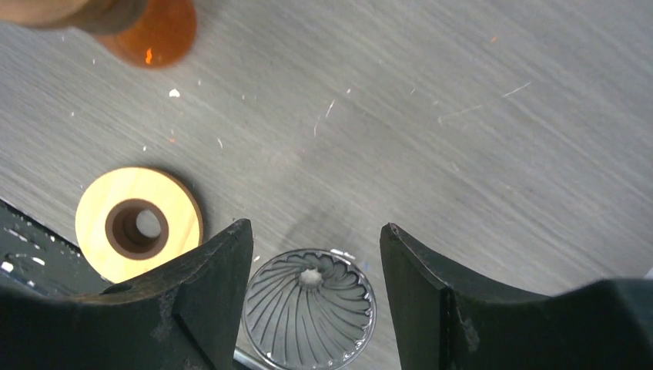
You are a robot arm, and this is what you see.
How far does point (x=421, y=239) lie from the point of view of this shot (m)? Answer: 0.349 meters
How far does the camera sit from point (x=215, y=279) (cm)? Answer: 9.9 centimeters
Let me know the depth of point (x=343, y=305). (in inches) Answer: 12.0 inches
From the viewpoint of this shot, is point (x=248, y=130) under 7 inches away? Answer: no
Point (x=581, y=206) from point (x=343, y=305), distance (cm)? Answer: 26.9 centimeters
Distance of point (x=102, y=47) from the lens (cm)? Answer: 31.9 centimeters
